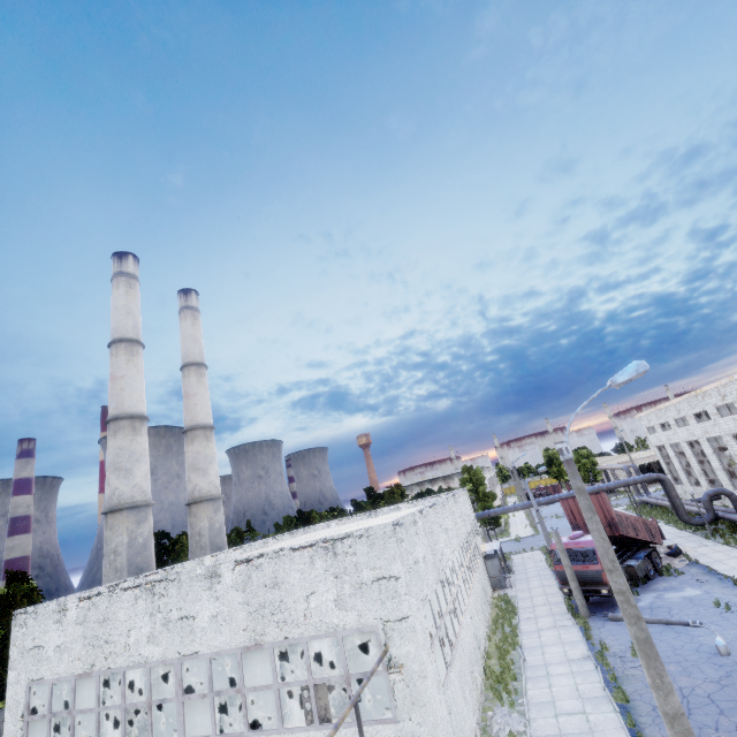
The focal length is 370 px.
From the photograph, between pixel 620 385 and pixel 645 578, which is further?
pixel 645 578

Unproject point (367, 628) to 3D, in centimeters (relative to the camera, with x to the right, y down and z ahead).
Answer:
(-2, 817, 1159)

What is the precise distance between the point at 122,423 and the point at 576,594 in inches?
1219

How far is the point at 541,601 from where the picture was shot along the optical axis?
24.8m

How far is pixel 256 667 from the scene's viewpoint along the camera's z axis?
1761 centimetres

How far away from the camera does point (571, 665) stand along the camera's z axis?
16.5m

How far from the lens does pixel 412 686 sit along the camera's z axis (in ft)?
35.3

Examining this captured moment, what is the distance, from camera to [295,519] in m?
50.5

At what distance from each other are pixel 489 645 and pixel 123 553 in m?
22.4

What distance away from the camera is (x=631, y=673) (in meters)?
14.9

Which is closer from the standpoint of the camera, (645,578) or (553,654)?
(553,654)

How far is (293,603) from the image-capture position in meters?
12.5

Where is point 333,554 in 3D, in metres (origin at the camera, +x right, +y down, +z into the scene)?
(-1.19, 6.31, 12.50)

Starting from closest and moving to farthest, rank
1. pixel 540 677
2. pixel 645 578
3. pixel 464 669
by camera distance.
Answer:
pixel 464 669, pixel 540 677, pixel 645 578

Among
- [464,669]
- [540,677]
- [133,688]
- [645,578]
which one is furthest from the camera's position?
[645,578]

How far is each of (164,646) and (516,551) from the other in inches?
1511

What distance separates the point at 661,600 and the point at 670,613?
6.24ft

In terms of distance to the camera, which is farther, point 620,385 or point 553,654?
point 553,654

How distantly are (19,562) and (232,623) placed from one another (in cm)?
8887

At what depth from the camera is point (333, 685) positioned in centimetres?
1195

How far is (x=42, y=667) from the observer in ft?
50.4

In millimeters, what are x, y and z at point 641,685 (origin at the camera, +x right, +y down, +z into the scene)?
(10379, 12040, 13984)

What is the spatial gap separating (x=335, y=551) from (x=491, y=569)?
75.6 ft
